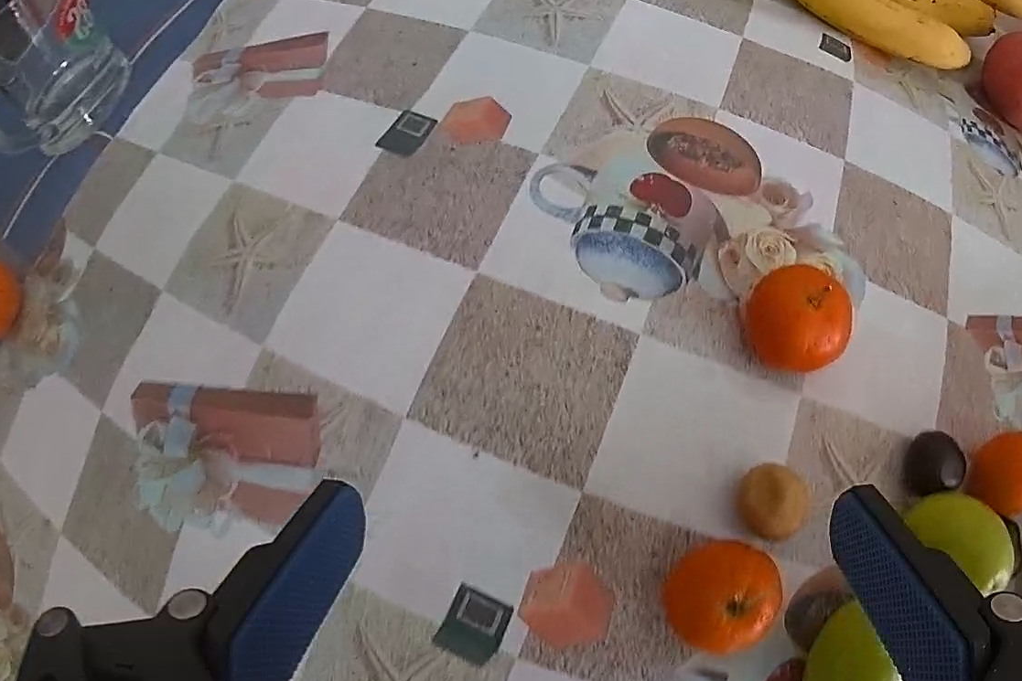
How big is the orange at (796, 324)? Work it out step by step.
True size ≈ 3.8 cm
Opposite edges: (796, 264), (796, 371)
Apparent size = 371 - 264 = 107 px
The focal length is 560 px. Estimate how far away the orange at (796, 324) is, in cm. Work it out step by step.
Distance from the camera = focal length * true size / apparent size = 560 * 3.8 / 107 = 19.9 cm
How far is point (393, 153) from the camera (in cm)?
22.9
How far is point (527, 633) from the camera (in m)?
0.163
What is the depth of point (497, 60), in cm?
25.3
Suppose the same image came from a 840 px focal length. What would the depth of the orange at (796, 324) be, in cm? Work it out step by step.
Distance from the camera = focal length * true size / apparent size = 840 * 3.8 / 107 = 29.8 cm
